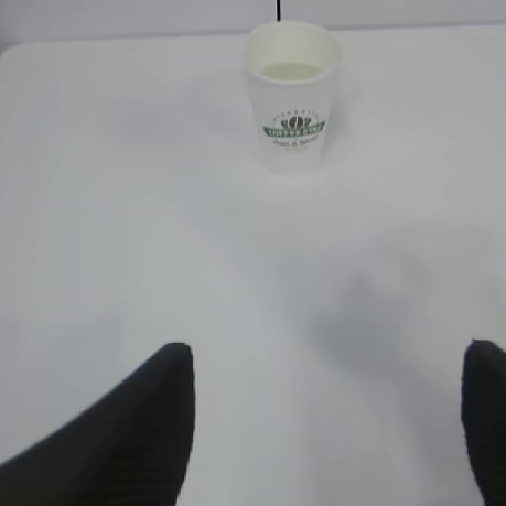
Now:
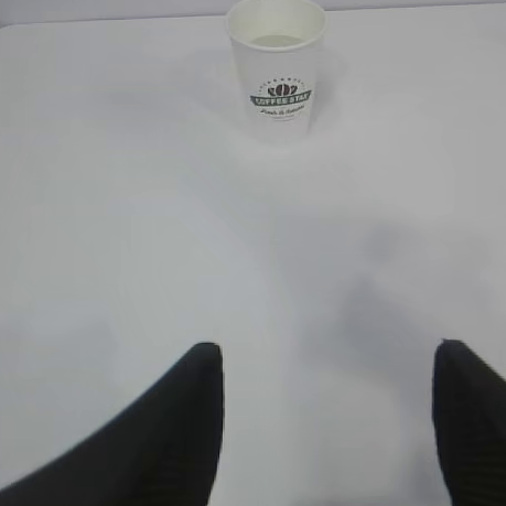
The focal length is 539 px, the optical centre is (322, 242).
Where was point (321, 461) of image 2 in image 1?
out of view
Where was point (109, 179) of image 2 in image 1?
[117, 210]
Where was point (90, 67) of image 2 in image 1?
[101, 90]
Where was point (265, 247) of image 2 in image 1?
[275, 286]
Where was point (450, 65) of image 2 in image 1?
[469, 89]
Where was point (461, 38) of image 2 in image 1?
[481, 59]
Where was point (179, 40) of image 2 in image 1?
[191, 61]
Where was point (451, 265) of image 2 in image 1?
[468, 308]
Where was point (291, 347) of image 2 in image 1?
[300, 398]
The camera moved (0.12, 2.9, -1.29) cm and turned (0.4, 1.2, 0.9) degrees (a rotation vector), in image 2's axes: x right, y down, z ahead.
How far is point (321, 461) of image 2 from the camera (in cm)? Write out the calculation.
In image 1: out of view, so can't triangulate
Depth ≈ 28.4 cm
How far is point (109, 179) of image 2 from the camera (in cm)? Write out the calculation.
In image 1: (117, 210)
Lens distortion: small
With the camera's turn undone = (117, 210) rotated by (-0.4, -1.2, -0.9) degrees = (104, 217)
Shift in y = 217 − 179 = 38 px
Pixels from centre = 217 − 242 = -25 px
Depth = (focal length × move down − pixels from centre × move ahead) ÷ shift = (539 × 2.9 − (-25) × (-1.29)) ÷ 38 = (1563.1 − 32.25) ÷ 38 = 1530.85 ÷ 38 = 40.3 cm
